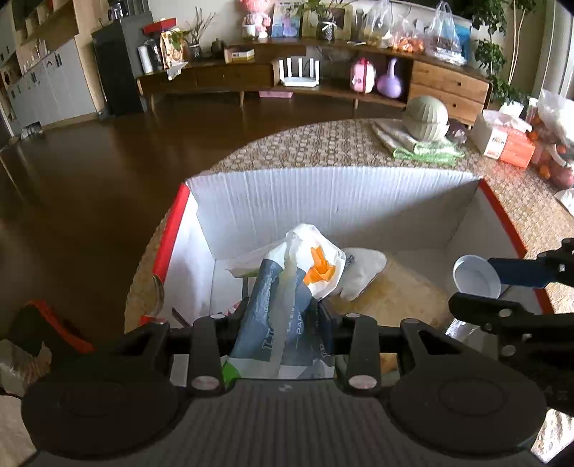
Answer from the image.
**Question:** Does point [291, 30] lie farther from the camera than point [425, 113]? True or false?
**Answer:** True.

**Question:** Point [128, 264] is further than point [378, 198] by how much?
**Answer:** Point [128, 264] sits 76.7 cm further back.

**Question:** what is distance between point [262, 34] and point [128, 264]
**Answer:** Estimated: 165.2 cm.

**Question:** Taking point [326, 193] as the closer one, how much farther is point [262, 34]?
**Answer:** Around 122.2 cm deeper.

